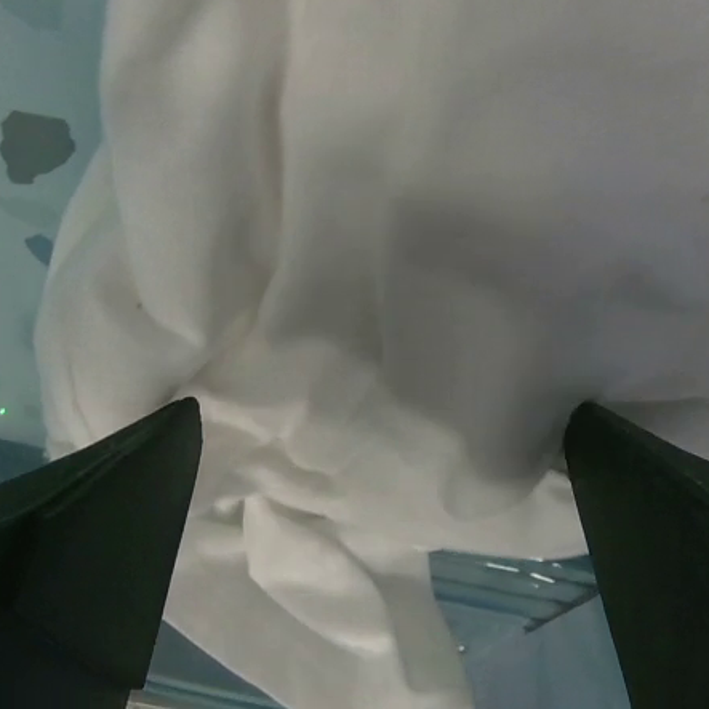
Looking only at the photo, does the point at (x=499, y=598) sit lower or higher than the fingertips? Lower
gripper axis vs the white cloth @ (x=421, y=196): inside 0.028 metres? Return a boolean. False
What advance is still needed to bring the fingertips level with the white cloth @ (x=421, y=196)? 1.4 centimetres
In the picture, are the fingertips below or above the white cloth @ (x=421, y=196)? Below
